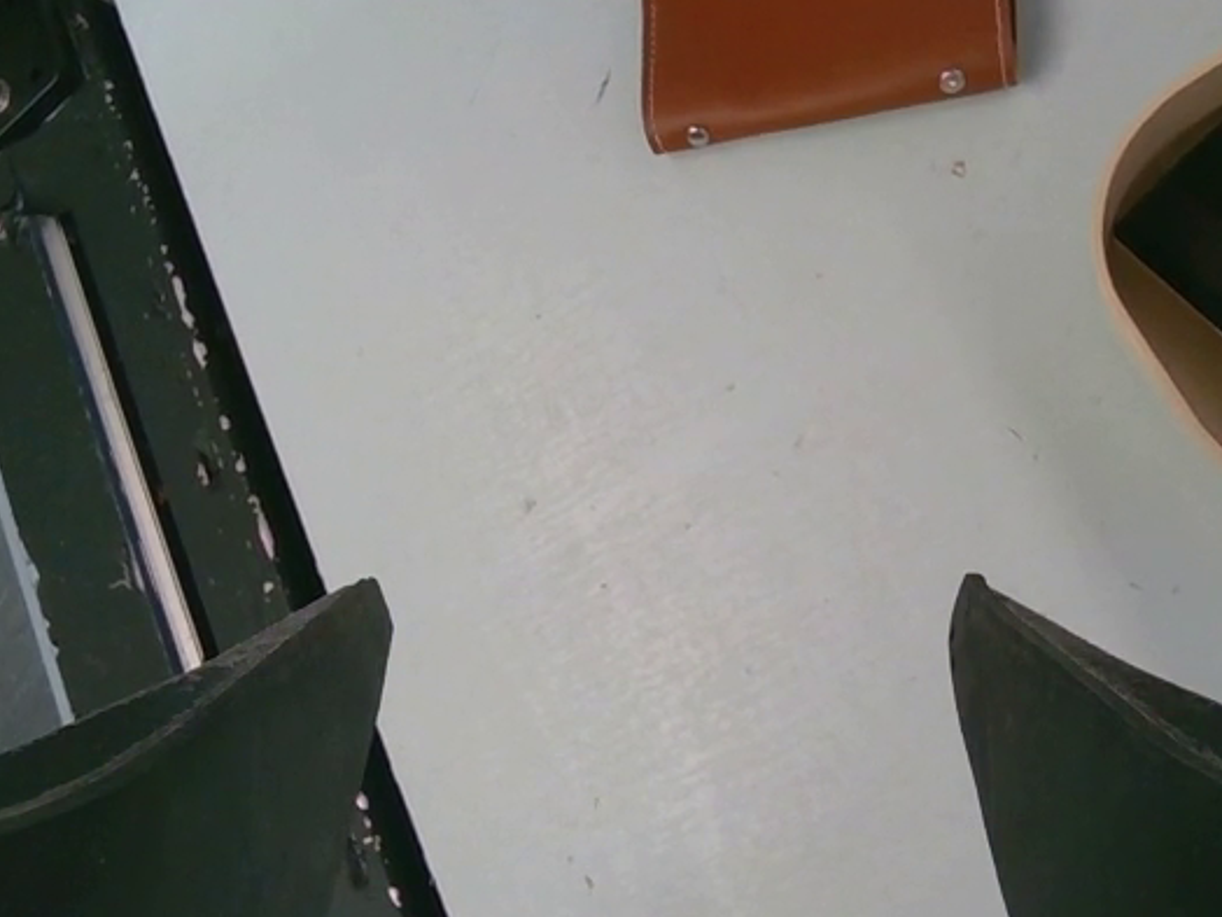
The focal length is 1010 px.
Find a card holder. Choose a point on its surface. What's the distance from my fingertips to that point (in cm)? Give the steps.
Where the fingertips would meet: at (664, 607), depth: about 14.9 cm
Card holder: at (815, 26), depth: about 27.5 cm
Forward = object depth - fingertip depth = 27.5 - 14.9 = 12.6 cm
Right of the fingertips: about 4.0 cm
Down from the fingertips: about -14.5 cm
Total distance = sqrt(forward^2 + right^2 + down^2) = sqrt(12.6^2 + 4.0^2 + (-14.5)^2) = 19.6 cm
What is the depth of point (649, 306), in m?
0.308
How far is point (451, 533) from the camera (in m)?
0.334
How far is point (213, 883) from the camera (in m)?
0.092
